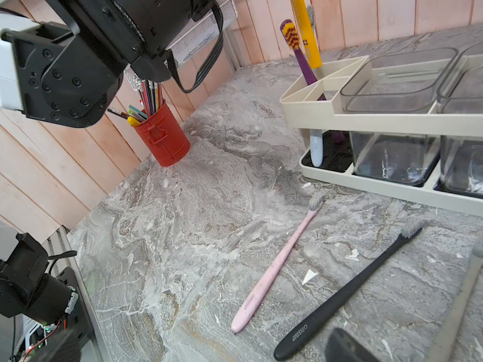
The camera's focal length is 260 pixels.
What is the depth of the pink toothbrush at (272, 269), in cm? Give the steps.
Actual size ≈ 18.6 cm
Endpoints: (233, 331), (321, 195)
Apparent size = √((321 - 233)² + (331 - 195)²) = 162 px
Distance from the camera = focal length · actual size / apparent size = 260 · 18.6 / 162 = 29.9 cm
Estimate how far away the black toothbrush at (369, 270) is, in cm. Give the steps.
Actual size ≈ 18.6 cm
Endpoints: (275, 358), (423, 220)
Apparent size = √((423 - 275)² + (358 - 220)²) = 202 px
Distance from the camera = focal length · actual size / apparent size = 260 · 18.6 / 202 = 23.9 cm
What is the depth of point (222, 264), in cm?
34.6
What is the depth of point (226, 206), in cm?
42.2
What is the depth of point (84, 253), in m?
0.551
